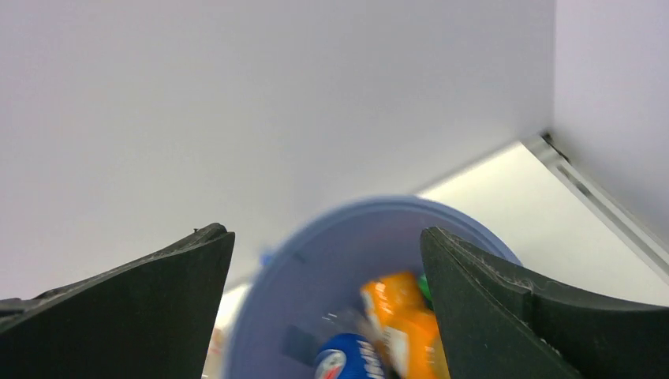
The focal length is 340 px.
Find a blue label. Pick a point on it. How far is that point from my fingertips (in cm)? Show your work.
Where the fingertips would meet: at (325, 231), depth ~ 14.9 cm
Blue label: at (347, 359), depth ~ 30.8 cm
Ahead = object depth - fingertip depth = 30.8 - 14.9 = 15.9 cm
Right of the fingertips ~ 1.7 cm
Down from the fingertips ~ 13.6 cm
Total distance = sqrt(ahead**2 + right**2 + down**2) = sqrt(15.9**2 + 1.7**2 + 13.6**2) = 21.0 cm
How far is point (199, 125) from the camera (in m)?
0.433
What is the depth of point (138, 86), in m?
0.382
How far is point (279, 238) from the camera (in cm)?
62.8
